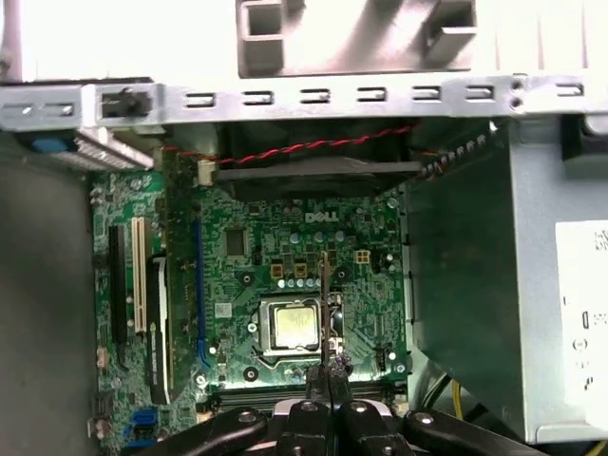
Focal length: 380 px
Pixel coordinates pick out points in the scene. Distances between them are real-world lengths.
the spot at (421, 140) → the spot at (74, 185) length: 245 mm.
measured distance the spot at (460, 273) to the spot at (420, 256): 68 mm.
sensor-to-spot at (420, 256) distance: 286 mm.
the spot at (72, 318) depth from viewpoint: 266 mm.
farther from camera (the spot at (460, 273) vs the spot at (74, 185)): The spot at (74, 185).
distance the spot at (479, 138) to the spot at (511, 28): 215 mm.
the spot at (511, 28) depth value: 326 mm.
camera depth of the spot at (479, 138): 186 mm.
